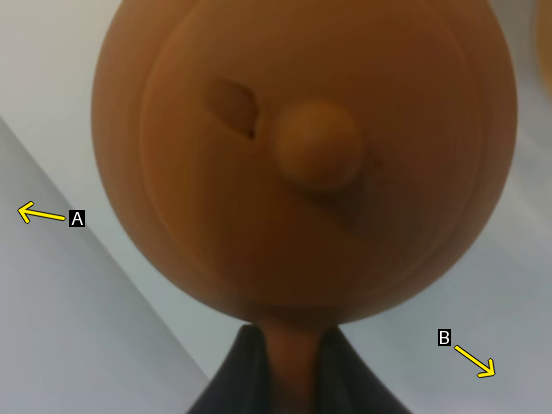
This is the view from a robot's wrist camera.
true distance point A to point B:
281 mm
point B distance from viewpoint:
222 mm
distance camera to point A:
328 mm
